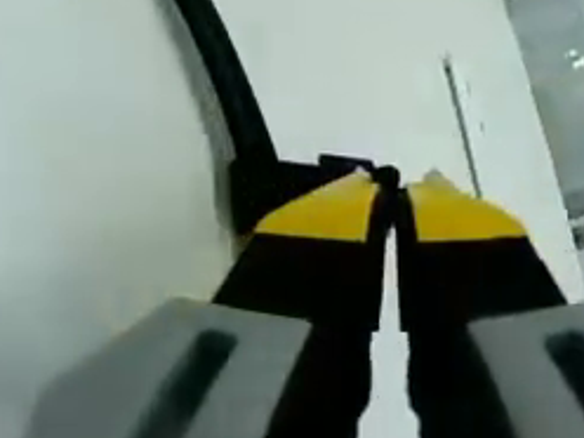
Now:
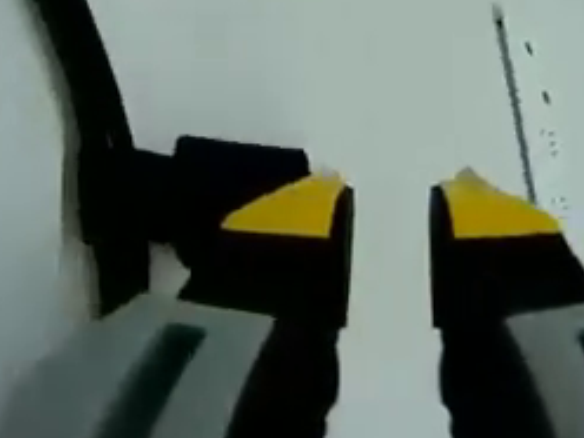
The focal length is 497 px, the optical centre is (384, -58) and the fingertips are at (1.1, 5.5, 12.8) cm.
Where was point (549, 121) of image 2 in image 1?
[486, 150]
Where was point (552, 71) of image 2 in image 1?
[483, 107]
